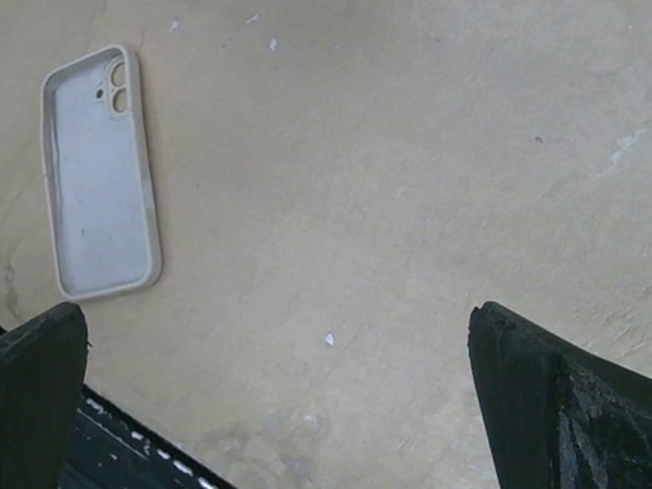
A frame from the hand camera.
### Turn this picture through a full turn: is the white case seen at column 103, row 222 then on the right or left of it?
Left.

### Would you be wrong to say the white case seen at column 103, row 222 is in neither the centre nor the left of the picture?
Yes.

